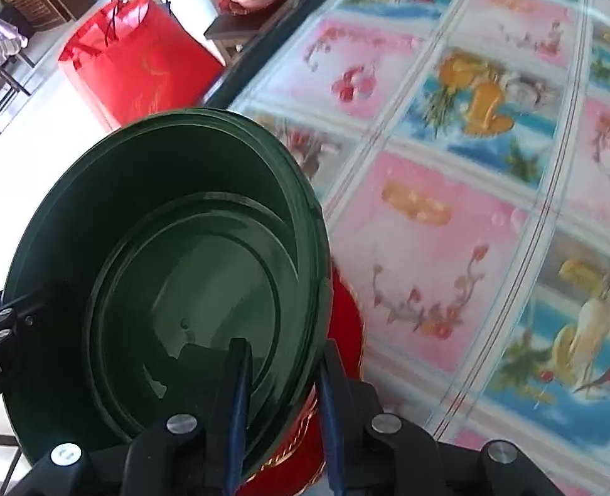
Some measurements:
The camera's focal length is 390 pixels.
Locate the red plate and estimate the distance from the camera (centimeters).
347,329, 20.1 cm
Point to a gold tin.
Not in frame.
Give the pixel coordinates of any table.
502,176
